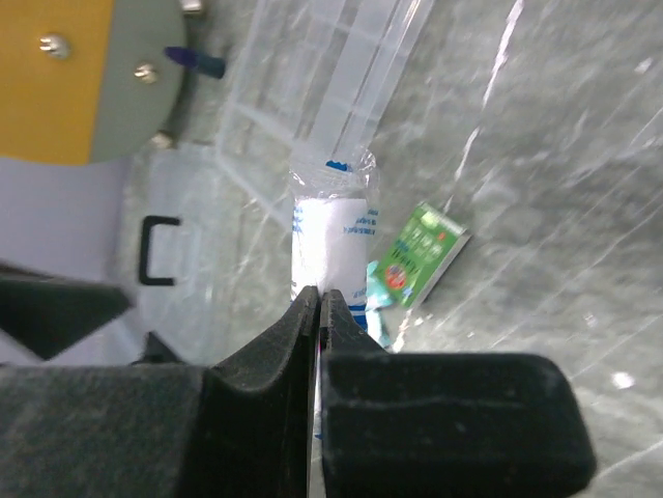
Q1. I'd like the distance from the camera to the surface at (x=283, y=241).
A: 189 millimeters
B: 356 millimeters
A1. B

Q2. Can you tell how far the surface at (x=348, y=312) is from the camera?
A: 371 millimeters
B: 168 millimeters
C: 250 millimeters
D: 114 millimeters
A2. D

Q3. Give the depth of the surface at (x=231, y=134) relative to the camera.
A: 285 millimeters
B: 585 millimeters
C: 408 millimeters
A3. C

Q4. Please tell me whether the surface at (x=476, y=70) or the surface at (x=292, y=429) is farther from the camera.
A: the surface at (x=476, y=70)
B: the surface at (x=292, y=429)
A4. A

